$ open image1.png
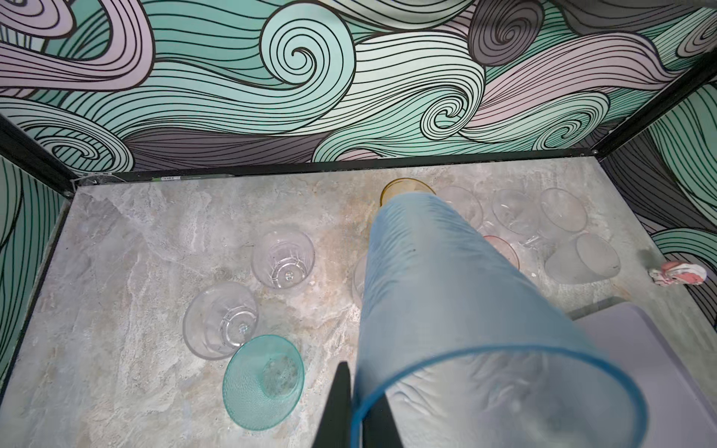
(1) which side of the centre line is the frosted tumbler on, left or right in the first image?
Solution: right
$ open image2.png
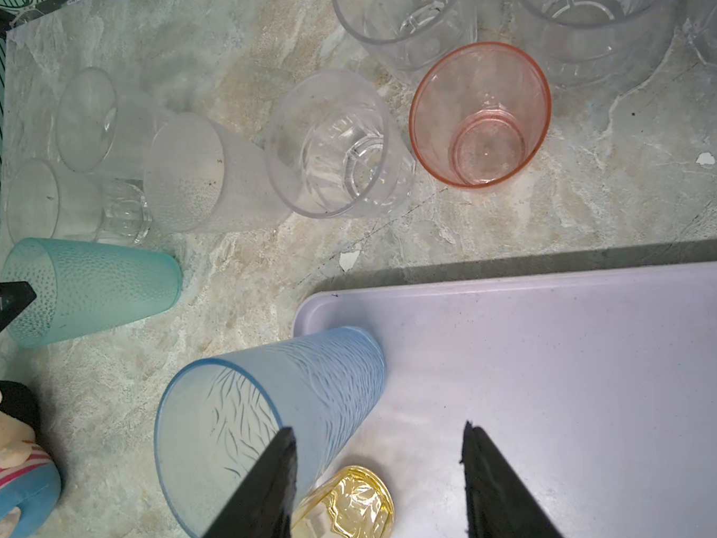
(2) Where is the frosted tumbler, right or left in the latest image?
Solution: left
